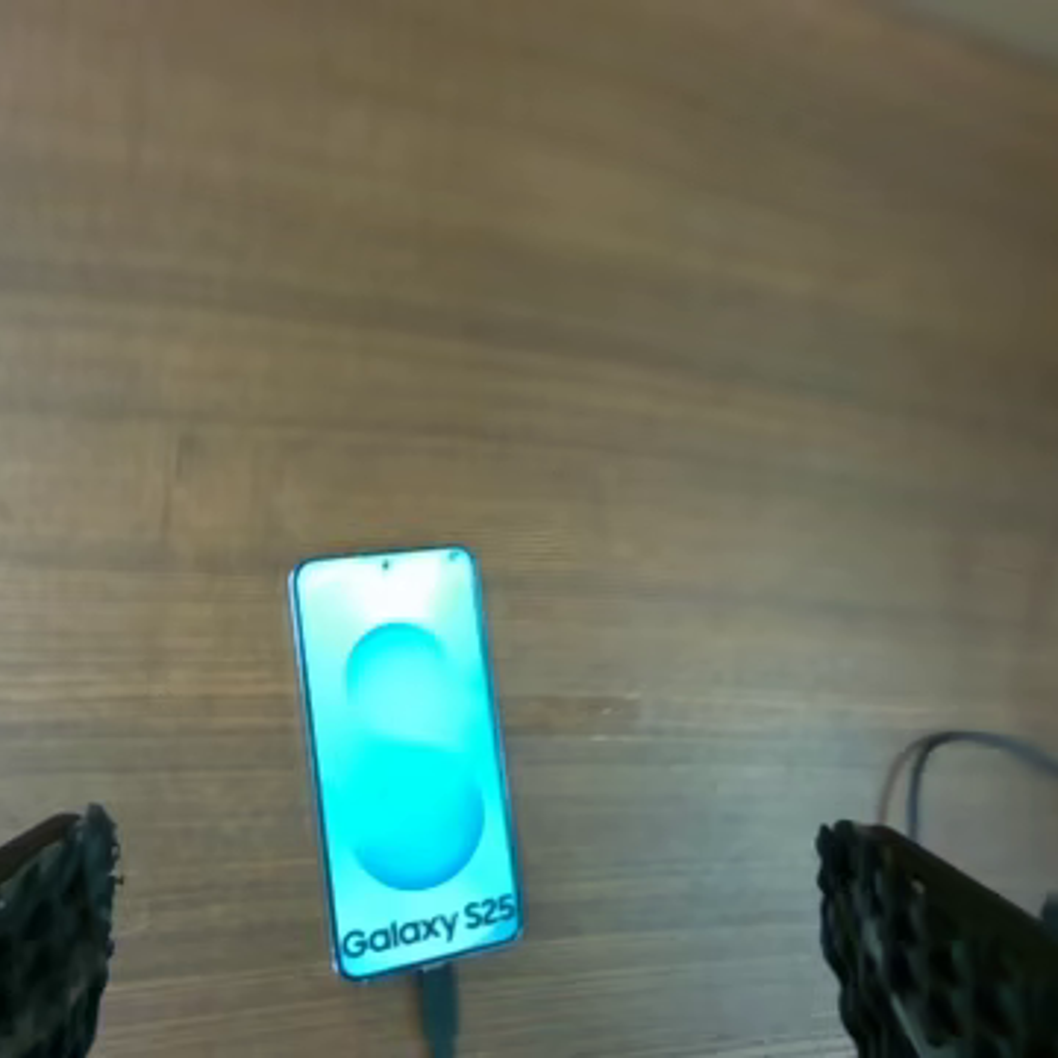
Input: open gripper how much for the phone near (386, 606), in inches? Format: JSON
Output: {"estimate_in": 2.7}
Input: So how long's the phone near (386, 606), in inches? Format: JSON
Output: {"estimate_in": 5.7}
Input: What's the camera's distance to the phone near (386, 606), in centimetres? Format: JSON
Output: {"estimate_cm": 34.7}
